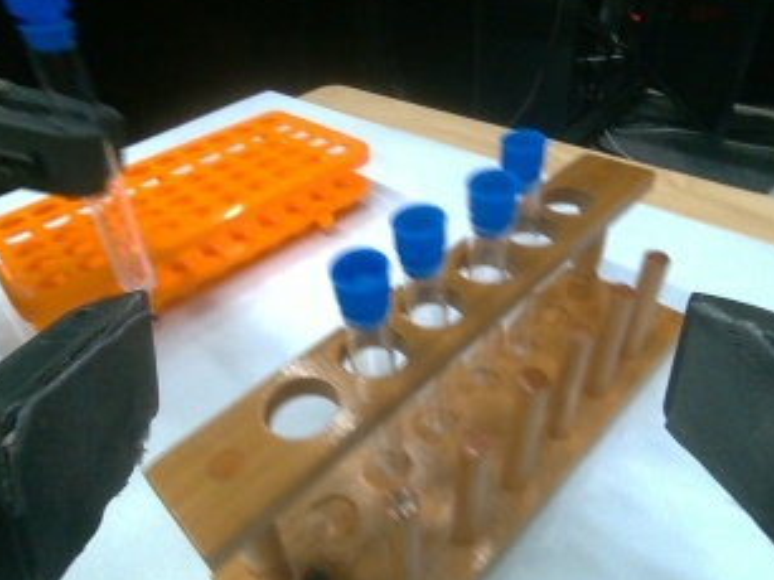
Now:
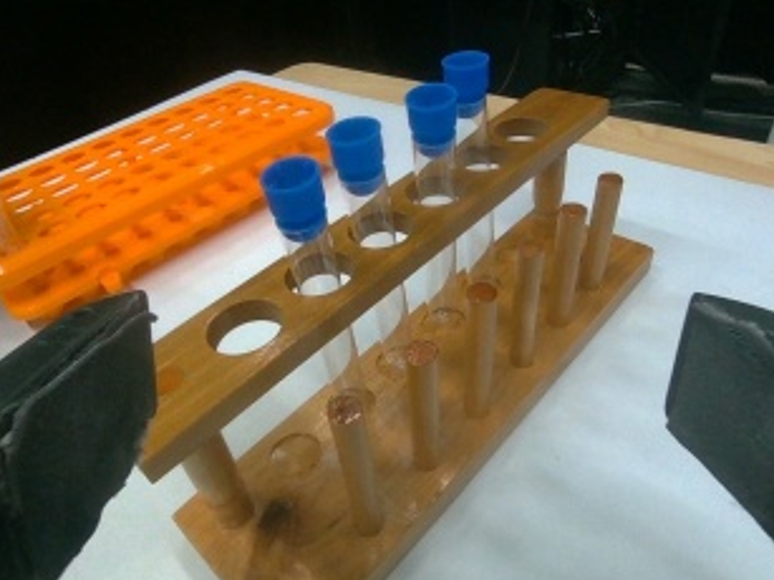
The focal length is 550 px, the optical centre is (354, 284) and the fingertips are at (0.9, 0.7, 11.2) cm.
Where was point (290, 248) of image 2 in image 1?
[348, 327]
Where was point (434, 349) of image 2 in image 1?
[480, 430]
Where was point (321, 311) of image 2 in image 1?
[379, 398]
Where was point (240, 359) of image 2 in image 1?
[299, 444]
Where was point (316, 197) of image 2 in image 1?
[383, 295]
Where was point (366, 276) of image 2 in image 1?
[422, 360]
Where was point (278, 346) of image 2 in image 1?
[336, 434]
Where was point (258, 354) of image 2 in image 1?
[316, 440]
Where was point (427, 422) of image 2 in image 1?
[473, 505]
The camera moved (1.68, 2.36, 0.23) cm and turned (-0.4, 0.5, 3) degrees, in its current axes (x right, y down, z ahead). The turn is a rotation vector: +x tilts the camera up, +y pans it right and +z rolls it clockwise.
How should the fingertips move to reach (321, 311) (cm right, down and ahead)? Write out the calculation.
Same point in image 1: (379, 398)
Lens distortion: small
Without the rotation = (379, 398) rotated by (0.4, -0.5, -3) degrees = (380, 393)
Parallax in y = 393 − 311 = 82 px
Pixels from centre = 393 − 284 = 109 px
Depth = (focal length × move down − pixels from centre × move ahead) / parallax = (550 × 2.36 − 109 × 0.23) / 82 = (1298 − 25.07) / 82 = 1272.93 / 82 = 15.5 cm
Right of the camera = (x − centre x) × depth / focal length = (321 − 354) × 15.5 / 550 = -0.9 cm
Down from the camera = (y − centre y) × depth / focal length = (311 − 284) × 15.5 / 550 = 0.8 cm
From the fingertips = (right, down, depth) − fingertips = (-0.9, 0.8, 15.5) − (0.9, 0.7, 11.2) = (-1.8, 0.1, 4.3) cm
Between the fingers? no
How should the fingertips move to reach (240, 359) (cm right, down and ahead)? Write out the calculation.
Same point in image 1: (299, 444)
Lens distortion: small
Without the rotation = (299, 444) rotated by (0.4, -0.5, -3) degrees = (303, 443)
Parallax in y = 443 − 359 = 84 px
Pixels from centre = 443 − 284 = 159 px
Depth = (focal length × move down − pixels from centre × move ahead) / parallax = (550 × 2.36 − 159 × 0.23) / 84 = (1298 − 36.57) / 84 = 1261.43 / 84 = 15.0 cm
Right of the camera = (x − centre x) × depth / focal length = (240 − 354) × 15.0 / 550 = -3.1 cm
Down from the camera = (y − centre y) × depth / focal length = (359 − 284) × 15.0 / 550 = 2.0 cm
From the fingertips = (right, down, depth) − fingertips = (-3.1, 2.0, 15.0) − (0.9, 0.7, 11.2) = (-4.0, 1.3, 3.8) cm
Between the fingers? no
